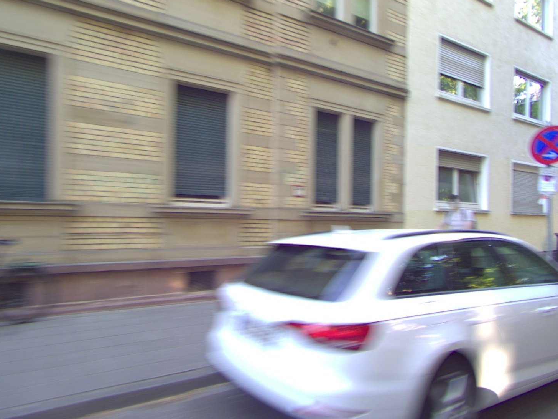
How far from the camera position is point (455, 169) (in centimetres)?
1251

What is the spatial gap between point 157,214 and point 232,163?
5.20 ft

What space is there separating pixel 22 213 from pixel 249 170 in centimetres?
356

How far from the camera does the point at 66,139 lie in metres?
5.02

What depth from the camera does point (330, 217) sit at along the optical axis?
7.70 metres

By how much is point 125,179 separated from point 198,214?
127cm

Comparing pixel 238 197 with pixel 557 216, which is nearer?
pixel 238 197

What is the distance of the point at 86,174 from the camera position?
516cm

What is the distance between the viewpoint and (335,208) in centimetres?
759

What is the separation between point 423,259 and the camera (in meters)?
2.71

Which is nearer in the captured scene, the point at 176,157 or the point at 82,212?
the point at 82,212

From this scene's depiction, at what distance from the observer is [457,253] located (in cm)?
306

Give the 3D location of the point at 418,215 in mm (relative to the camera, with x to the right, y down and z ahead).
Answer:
(3319, 131, 9335)

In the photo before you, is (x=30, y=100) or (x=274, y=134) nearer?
(x=30, y=100)

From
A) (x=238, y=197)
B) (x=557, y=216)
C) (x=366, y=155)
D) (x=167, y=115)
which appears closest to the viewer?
(x=167, y=115)

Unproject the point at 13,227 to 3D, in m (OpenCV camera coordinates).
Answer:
(-3.44, 0.22, 4.61)

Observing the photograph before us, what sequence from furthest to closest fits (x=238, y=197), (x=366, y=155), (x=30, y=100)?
(x=366, y=155) → (x=238, y=197) → (x=30, y=100)

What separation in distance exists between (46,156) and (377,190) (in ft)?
21.1

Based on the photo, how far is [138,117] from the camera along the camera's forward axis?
561cm

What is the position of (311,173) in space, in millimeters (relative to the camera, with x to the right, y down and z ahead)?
(636, -682, 7647)

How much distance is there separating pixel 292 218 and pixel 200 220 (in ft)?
6.04

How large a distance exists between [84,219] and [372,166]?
5972 mm

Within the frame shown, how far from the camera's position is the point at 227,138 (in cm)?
661
